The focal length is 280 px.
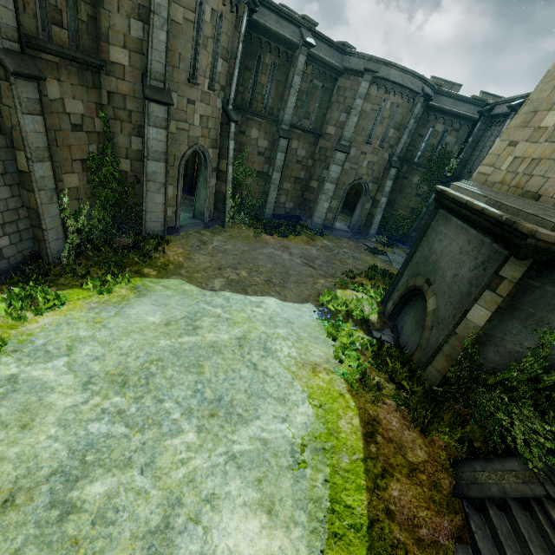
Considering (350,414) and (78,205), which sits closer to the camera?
(350,414)

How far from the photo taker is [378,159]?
19.0 meters

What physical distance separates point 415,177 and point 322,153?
7.59 metres

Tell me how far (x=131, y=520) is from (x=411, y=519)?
469cm

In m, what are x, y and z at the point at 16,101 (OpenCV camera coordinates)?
(-6.28, -4.24, 6.66)

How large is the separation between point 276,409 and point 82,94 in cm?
1121

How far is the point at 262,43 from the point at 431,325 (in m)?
15.1

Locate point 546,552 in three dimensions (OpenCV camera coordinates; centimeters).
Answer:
(442, 452, 455)

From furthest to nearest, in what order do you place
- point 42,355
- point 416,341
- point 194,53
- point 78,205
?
point 194,53, point 78,205, point 416,341, point 42,355

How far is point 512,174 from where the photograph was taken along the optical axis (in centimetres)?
727

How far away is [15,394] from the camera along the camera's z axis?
4.88 m

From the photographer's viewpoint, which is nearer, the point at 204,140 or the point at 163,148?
the point at 163,148

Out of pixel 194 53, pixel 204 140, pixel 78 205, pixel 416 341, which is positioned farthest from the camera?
pixel 204 140

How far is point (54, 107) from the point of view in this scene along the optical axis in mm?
8180

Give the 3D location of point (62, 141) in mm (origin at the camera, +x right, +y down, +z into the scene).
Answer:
(-6725, -4253, 8695)

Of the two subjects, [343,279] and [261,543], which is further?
[343,279]

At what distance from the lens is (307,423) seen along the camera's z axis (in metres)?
5.91

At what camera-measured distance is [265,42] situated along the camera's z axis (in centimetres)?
1377

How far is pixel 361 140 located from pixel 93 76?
48.5 feet

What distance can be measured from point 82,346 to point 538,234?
9520 millimetres

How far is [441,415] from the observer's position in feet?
22.5

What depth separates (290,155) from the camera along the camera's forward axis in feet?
58.9

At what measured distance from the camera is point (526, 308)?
19.9 feet
